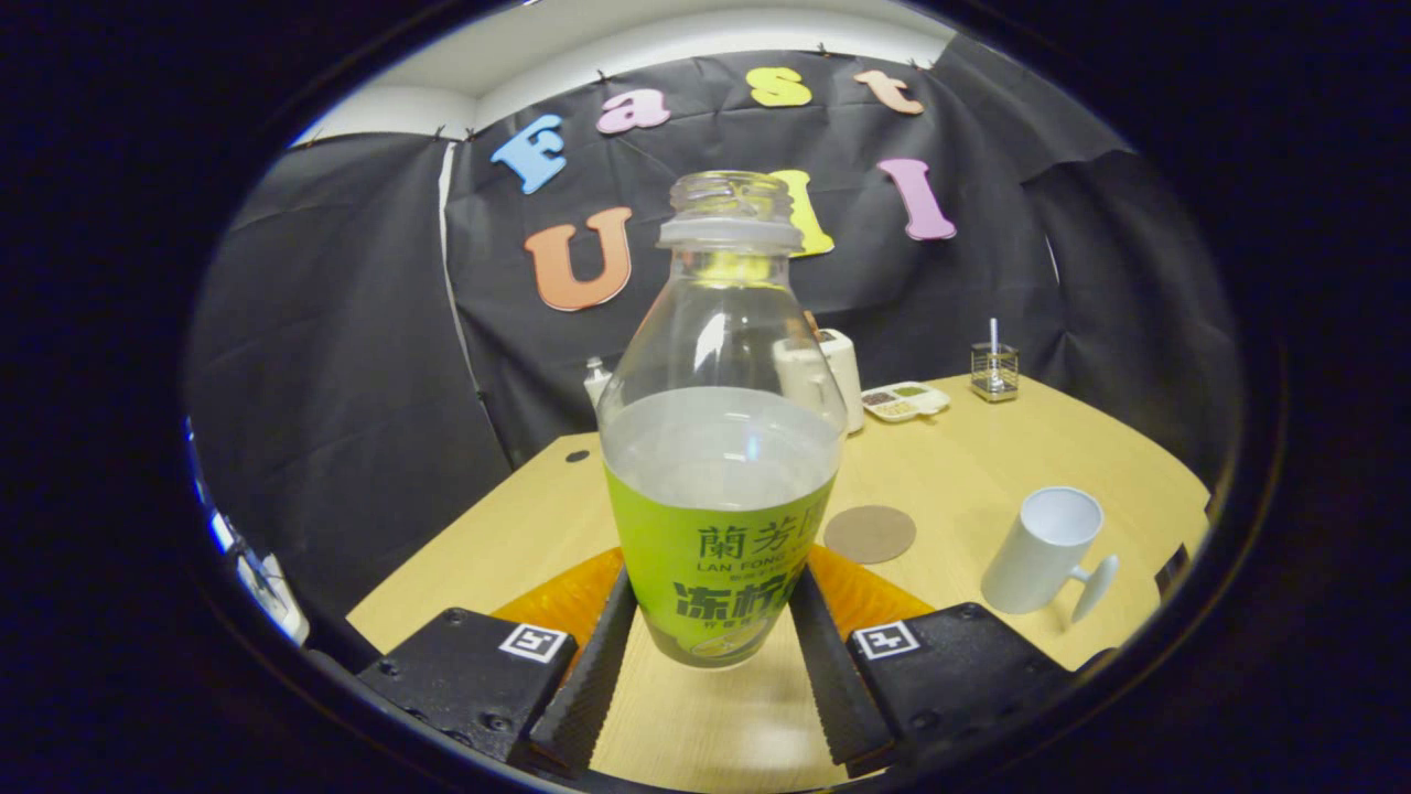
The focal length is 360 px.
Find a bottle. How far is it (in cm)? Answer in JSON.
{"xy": [722, 439], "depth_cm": 7.4}
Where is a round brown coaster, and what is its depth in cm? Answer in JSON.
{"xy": [869, 533], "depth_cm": 31.3}
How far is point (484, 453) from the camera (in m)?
0.825
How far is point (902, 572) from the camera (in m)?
0.246
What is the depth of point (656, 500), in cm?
7.5
